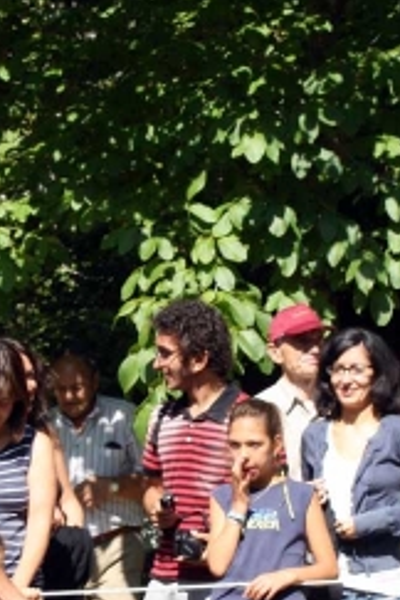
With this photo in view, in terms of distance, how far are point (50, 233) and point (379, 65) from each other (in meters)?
1.96

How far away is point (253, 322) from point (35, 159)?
156cm

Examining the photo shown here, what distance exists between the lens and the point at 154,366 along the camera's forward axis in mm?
11154

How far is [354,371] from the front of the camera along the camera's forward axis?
10219mm

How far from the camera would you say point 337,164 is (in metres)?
11.5

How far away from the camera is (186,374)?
33.8ft

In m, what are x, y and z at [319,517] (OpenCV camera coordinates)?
(0.49, 0.89, 9.81)

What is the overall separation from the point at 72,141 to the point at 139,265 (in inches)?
39.4

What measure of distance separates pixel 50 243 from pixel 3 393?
2.09 metres

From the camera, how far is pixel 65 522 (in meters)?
10.5

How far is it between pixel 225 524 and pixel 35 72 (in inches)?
140

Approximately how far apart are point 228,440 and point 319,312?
1.92 m

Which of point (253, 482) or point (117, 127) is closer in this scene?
point (253, 482)

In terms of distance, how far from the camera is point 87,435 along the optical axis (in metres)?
11.5

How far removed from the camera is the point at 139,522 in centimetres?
1152

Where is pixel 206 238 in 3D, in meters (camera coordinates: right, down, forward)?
(0.03, -0.29, 11.37)

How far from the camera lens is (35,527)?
9.93 m

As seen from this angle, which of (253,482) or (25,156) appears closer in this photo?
(253,482)

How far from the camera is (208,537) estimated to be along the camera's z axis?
10061mm

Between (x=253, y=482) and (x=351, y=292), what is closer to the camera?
(x=253, y=482)

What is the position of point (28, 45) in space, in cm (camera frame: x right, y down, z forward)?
(-90, -133, 1265)
